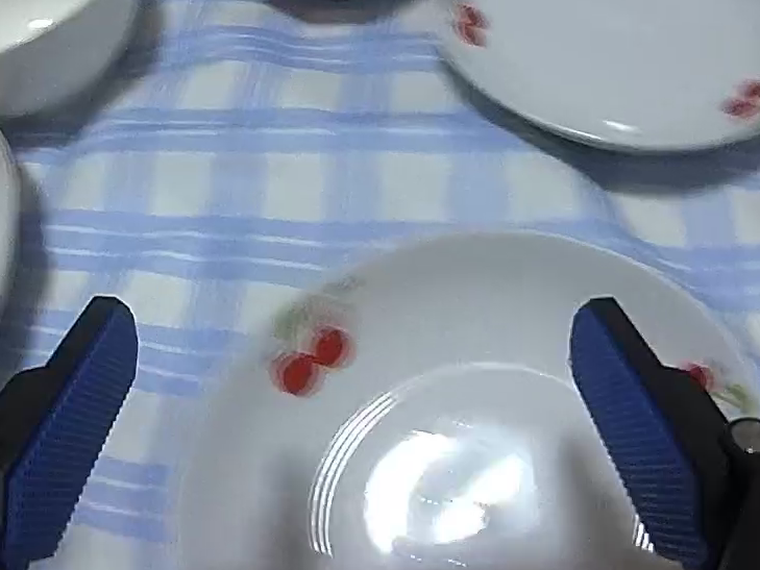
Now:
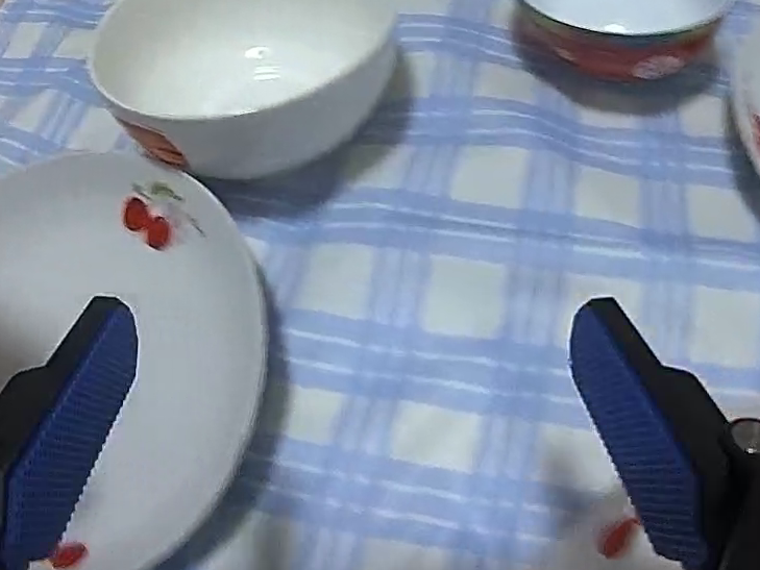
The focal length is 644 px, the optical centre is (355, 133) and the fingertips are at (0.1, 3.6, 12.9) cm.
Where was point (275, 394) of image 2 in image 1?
[34, 277]
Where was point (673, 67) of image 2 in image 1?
out of view
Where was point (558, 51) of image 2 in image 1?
out of view
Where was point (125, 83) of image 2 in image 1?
out of view
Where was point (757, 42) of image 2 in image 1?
out of view
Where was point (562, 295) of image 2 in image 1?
[259, 172]
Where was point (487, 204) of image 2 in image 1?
[205, 109]
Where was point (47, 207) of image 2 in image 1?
out of view
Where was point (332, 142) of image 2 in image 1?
[87, 78]
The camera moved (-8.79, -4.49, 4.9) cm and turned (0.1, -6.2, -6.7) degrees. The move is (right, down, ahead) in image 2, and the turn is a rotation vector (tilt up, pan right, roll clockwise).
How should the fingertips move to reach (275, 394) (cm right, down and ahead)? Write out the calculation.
Match in image 1: (34, 277)
Lens distortion: too large to triangulate
Estimated depth ~ 21.7 cm
Right of the camera ~ -2.9 cm
Down from the camera ~ 9.4 cm
Offset = (right, down, depth) - fingertips = (-2.9, 9.4, 21.7) - (0.1, 3.6, 12.9) = (-3.0, 5.8, 8.8) cm
Between the fingers? no
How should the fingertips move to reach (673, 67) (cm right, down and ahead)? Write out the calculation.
Match in image 1: out of view, so can't triangulate
Estimated depth ~ 25.9 cm
Right of the camera ~ 14.1 cm
Down from the camera ~ -2.9 cm
Offset = (right, down, depth) - fingertips = (14.1, -2.9, 25.9) - (0.1, 3.6, 12.9) = (14.0, -6.5, 13.0) cm
Between the fingers? no
